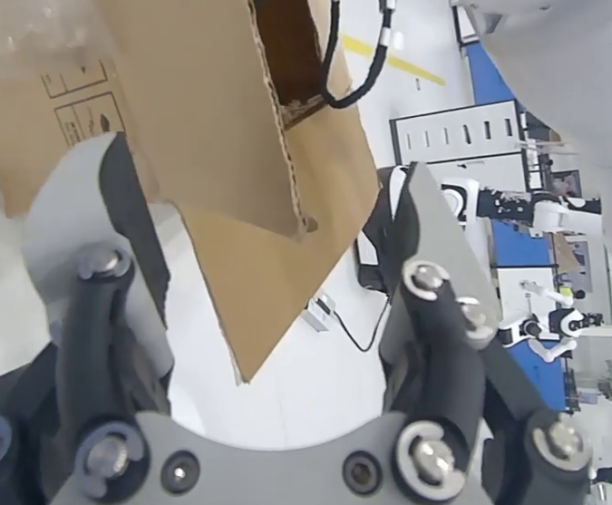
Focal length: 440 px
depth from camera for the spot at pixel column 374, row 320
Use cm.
around 269.9 centimeters
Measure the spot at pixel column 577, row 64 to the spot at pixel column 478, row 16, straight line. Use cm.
around 6.8 centimeters
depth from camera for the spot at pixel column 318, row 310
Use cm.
around 190.1 centimeters
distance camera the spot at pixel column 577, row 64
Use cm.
around 25.1 centimeters
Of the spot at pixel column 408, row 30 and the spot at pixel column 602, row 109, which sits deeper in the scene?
the spot at pixel column 408, row 30
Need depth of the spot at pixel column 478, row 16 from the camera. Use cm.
around 27.2 centimeters
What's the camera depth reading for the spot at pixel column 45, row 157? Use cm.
around 23.8 centimeters
